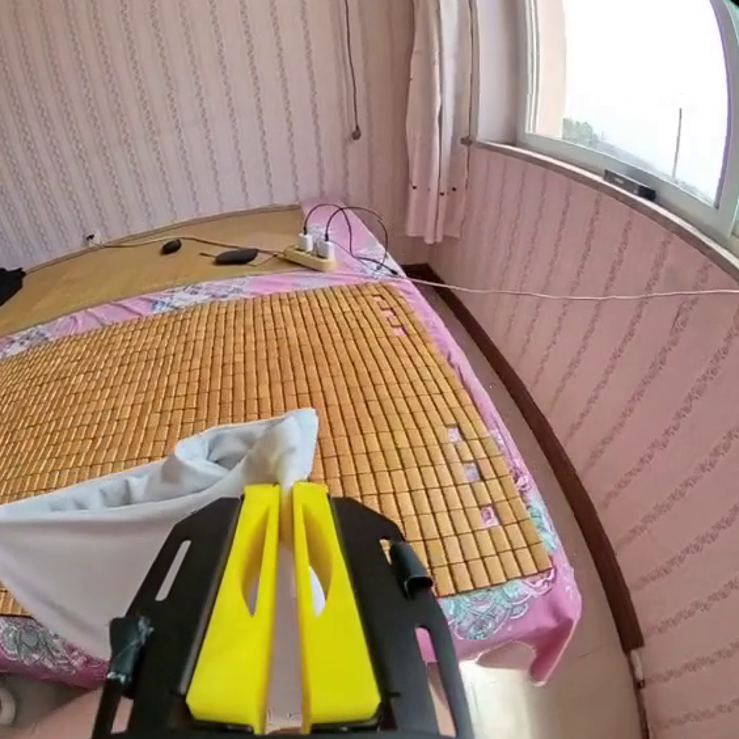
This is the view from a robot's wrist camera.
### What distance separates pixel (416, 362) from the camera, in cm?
78.1cm from the camera.

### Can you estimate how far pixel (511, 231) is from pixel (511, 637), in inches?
Around 56.9in, point to point.

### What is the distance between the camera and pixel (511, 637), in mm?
Approximately 387mm.

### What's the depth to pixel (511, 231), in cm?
I'd say 145.7cm.

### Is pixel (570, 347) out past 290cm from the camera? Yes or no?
no

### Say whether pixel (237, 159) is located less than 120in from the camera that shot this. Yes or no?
yes

